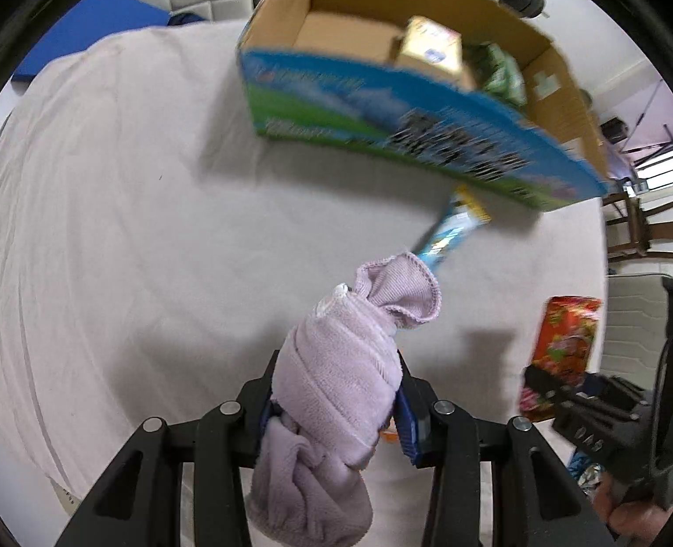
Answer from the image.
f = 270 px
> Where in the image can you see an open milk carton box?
403,105
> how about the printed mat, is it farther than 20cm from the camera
No printed mat visible
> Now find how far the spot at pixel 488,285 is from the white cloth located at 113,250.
Approximately 34.7cm
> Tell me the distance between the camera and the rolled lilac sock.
Approximately 8.4cm
